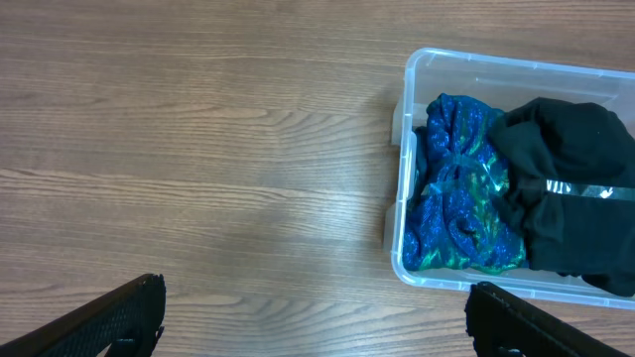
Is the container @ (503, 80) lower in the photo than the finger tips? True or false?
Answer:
False.
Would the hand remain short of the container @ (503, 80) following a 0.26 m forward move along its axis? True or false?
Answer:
true
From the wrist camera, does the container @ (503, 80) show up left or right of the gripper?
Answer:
To reach the container @ (503, 80), the hand has to go right.
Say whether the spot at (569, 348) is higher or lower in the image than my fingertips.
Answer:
The spot at (569, 348) is lower in the image.
